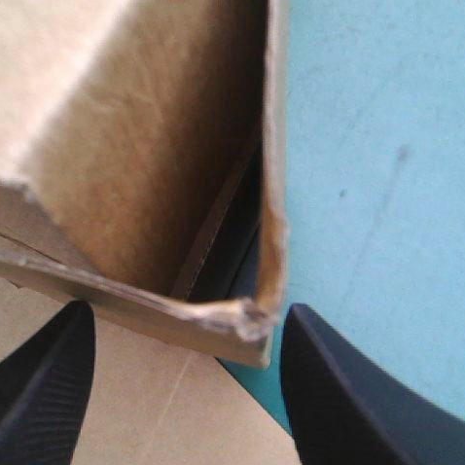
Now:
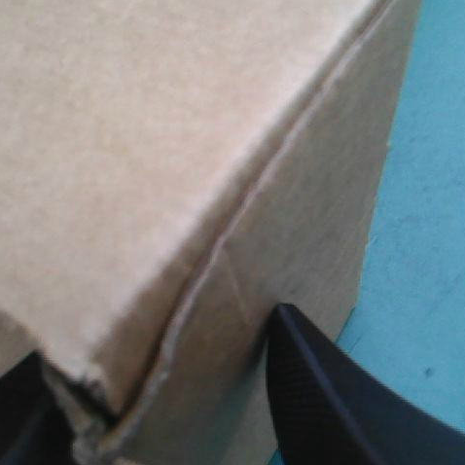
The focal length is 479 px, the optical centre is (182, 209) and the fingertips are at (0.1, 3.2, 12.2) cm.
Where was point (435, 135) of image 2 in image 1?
out of view
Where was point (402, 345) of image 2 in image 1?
[319, 177]
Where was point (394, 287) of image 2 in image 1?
[308, 130]
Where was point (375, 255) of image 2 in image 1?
[290, 106]
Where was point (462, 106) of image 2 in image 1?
out of view
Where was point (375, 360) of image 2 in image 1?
[299, 193]
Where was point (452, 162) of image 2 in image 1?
[346, 13]
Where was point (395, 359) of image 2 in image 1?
[315, 189]
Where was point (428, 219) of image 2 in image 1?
[330, 66]
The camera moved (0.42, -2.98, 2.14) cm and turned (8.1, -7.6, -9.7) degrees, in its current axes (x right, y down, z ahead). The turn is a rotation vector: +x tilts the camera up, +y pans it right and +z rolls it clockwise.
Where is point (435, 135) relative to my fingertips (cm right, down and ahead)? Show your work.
Same point in image 1: out of view, so can't triangulate
Depth by eye ≈ 26.9 cm
Right of the camera ≈ 14.0 cm
Down from the camera ≈ -4.1 cm
From the fingertips = (right, down, depth) - fingertips = (14.0, -4.1, 26.9) - (0.1, 3.2, 12.2) = (13.9, -7.3, 14.7) cm
Between the fingers? no
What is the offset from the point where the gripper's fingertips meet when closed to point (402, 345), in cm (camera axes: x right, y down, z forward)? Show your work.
Same point in image 1: (319, 177)
Lens distortion: small
With the camera's turn undone = (319, 177) rotated by (-8.1, 7.6, 9.7) degrees = (389, 275)
Parallax in y = 275 - 345 = -70 px
Pixels from centre = 275 - 209 = 66 px
Depth = (focal length × move down - pixels from centre × move ahead) / parallax = (479 × (-2.98) - 66 × 2.14) / (-70) = (-1427.42 - 141.24) / (-70) = -1568.66 / (-70) = 22.4 cm
Right of the camera ≈ 10.1 cm
Down from the camera ≈ 6.3 cm
From the fingertips = (right, down, depth) - fingertips = (10.1, 6.3, 22.4) - (0.1, 3.2, 12.2) = (10.0, 3.1, 10.2) cm
Between the fingers? no
